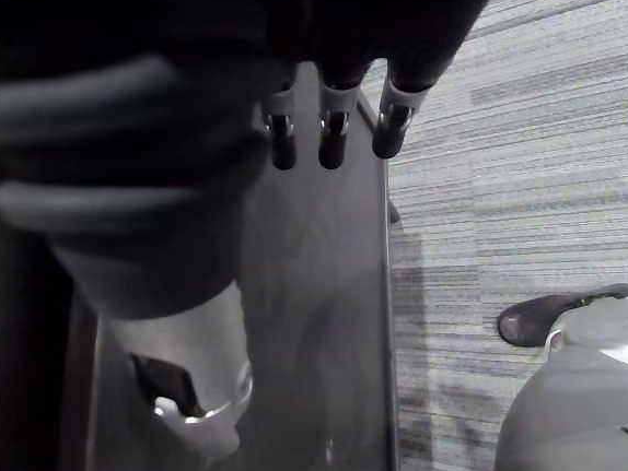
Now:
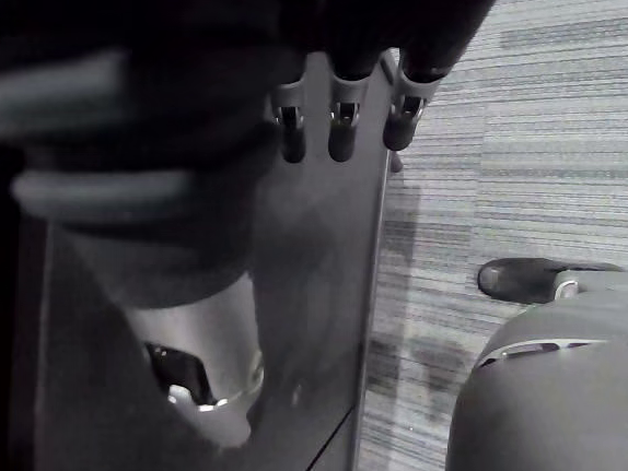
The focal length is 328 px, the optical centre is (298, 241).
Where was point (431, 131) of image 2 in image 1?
[422, 182]
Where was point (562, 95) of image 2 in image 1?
[538, 136]
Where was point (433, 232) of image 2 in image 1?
[440, 275]
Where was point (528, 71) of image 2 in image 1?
[501, 120]
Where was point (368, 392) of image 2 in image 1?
[402, 460]
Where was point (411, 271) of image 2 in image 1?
[426, 317]
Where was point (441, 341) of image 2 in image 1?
[470, 389]
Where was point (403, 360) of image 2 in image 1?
[433, 415]
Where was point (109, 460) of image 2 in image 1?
out of view
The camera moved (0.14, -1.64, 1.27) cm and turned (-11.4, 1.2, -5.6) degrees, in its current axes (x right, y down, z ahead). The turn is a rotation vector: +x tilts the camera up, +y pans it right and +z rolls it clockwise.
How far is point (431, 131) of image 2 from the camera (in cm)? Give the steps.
Same point in image 1: (422, 182)
Lens distortion: small
Corrected for the turn = (422, 182) rotated by (11.4, -1.2, 5.6) degrees = (429, 125)
Shift in y = 125 - 131 = -6 px, too small to triangulate
Depth ≈ 60.3 cm
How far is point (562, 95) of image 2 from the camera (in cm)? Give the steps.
Same point in image 1: (538, 136)
Lens distortion: small
Corrected for the turn = (538, 136) rotated by (11.4, -1.2, 5.6) degrees = (559, 87)
Shift in y = 87 - 95 = -8 px, too small to triangulate
Depth ≈ 51.0 cm
